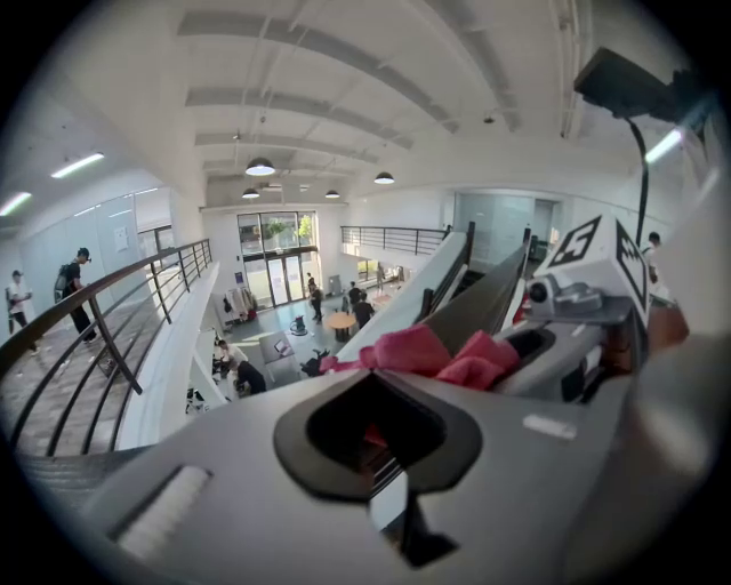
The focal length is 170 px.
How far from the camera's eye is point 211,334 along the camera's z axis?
3.119m

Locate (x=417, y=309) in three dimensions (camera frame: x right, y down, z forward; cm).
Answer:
(93.2, 45.5, 310.8)

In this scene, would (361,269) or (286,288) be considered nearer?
(286,288)

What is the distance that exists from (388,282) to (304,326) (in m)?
4.968

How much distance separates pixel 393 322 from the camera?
2764mm

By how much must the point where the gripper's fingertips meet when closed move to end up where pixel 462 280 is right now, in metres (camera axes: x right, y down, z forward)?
(2.286, -0.154, 3.752)

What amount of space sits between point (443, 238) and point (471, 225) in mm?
1009

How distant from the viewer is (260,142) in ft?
9.828

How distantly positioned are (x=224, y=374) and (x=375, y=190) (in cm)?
714.3

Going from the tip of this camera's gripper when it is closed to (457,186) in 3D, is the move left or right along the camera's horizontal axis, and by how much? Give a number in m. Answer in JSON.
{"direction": "right", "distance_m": 2.411}

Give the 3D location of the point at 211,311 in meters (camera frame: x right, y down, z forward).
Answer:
(-5.840, 1.007, 5.130)

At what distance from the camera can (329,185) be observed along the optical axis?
256.79 inches

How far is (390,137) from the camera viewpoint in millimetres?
3735

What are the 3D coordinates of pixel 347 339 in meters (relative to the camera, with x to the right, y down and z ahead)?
(-0.659, 1.866, 5.611)

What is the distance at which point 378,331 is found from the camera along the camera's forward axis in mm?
2575

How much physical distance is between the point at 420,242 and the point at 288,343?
15.907 feet

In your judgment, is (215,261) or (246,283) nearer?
(215,261)

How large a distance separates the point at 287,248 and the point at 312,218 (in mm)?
1789

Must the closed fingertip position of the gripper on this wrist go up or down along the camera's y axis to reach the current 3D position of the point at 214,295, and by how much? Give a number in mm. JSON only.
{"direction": "down", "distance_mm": 359}

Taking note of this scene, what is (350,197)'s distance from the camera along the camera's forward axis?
695.7cm

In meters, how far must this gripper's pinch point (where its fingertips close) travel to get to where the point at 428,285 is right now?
3.285

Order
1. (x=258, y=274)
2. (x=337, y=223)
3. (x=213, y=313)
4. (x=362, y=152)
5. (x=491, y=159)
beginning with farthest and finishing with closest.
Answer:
(x=337, y=223), (x=258, y=274), (x=213, y=313), (x=362, y=152), (x=491, y=159)

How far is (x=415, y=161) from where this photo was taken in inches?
177.36

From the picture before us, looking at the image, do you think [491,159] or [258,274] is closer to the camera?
[491,159]

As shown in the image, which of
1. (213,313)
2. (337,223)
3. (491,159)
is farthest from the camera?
(337,223)

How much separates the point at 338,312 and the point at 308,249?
11.123ft

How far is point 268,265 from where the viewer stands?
6.733m
